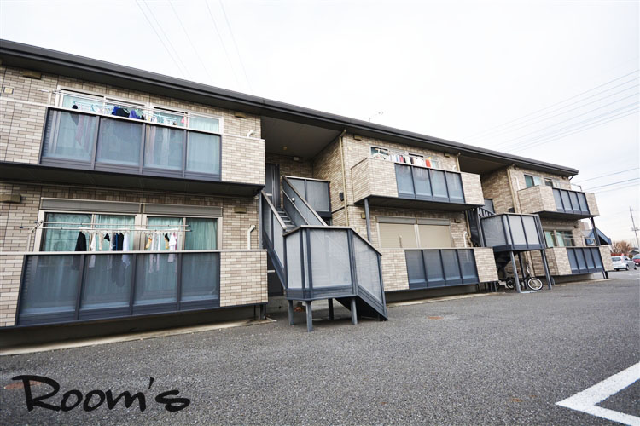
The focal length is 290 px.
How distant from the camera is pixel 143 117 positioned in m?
8.06

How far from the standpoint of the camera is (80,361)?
461cm

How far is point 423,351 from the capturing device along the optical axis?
4.33 m

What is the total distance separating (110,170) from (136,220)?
148 cm

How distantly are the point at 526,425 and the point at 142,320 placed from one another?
7.42m

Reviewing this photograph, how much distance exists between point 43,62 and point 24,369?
690cm

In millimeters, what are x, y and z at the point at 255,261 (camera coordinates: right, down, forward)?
(-1721, 1288, 7734)

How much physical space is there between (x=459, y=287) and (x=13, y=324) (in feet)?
44.9

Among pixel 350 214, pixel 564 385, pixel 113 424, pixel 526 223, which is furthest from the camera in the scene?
pixel 526 223

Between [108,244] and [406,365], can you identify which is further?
[108,244]

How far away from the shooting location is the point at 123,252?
6.30 metres

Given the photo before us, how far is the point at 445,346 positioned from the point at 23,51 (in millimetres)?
10879

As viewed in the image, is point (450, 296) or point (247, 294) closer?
point (247, 294)

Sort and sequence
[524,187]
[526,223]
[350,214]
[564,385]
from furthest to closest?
[524,187] → [526,223] → [350,214] → [564,385]

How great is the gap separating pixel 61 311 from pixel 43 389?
2.97 metres

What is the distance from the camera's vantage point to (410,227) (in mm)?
12289

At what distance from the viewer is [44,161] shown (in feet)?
20.5

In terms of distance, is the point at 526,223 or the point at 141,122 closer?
the point at 141,122

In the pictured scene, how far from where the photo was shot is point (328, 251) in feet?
21.9

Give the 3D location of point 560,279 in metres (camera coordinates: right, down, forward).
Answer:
(13.63, 3.75, 16.42)

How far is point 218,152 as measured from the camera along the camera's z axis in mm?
8047

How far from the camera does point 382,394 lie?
2898mm

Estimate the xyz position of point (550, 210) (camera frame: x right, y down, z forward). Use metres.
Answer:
(12.18, -0.11, 15.27)
